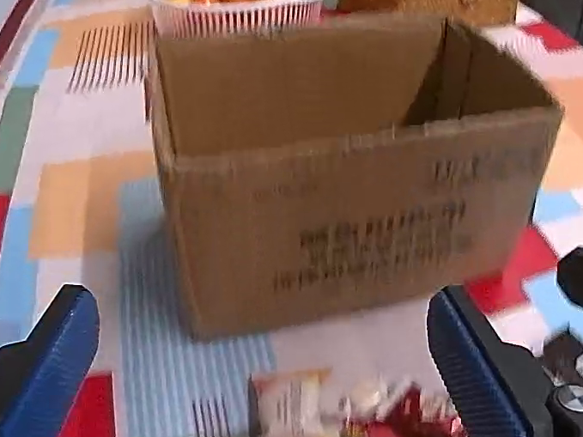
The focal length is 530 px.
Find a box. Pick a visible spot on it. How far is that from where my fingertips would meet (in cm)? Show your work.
Where the fingertips would meet: at (261, 292), depth ≈ 13.1 cm
Box: at (356, 161), depth ≈ 25.9 cm
Forward = object depth - fingertip depth = 25.9 - 13.1 = 12.8 cm
Right of the fingertips ≈ 4.7 cm
Down from the fingertips ≈ -3.1 cm
Distance = √(forward² + right² + down²) = √(12.8² + 4.7² + (-3.1)²) = 14.0 cm
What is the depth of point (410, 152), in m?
0.26
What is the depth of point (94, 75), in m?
0.64
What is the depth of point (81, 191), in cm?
46.4
